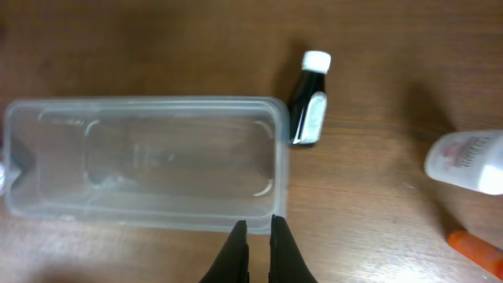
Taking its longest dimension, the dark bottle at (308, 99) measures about 116 millimetres.
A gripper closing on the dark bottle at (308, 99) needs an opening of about 42 millimetres.
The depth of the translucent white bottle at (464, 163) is 249 millimetres.
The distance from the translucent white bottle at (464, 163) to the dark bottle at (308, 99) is 168 millimetres.
